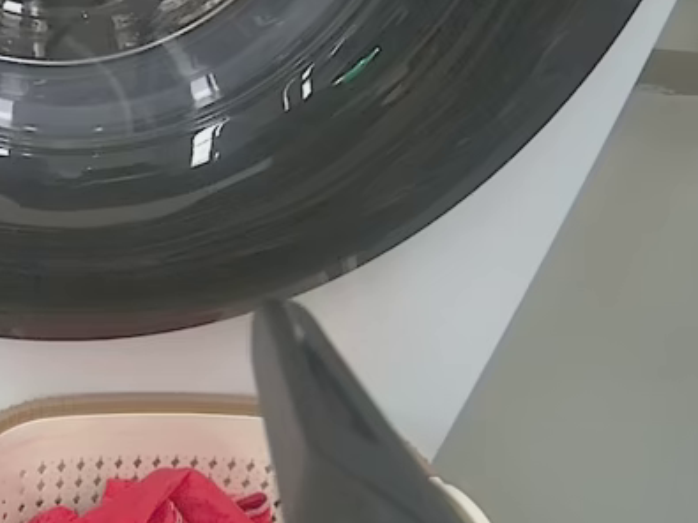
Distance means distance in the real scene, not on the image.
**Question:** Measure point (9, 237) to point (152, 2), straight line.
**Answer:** About 5.4 in

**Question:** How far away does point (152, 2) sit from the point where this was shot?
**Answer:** About 16.4 in

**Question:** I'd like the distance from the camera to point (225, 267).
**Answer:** About 17.6 in

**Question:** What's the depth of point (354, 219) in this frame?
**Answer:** About 17.9 in

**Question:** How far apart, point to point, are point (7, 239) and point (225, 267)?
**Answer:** About 4.5 in

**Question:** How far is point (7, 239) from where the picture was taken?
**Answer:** About 15.8 in

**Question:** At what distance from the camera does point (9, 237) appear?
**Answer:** About 15.8 in

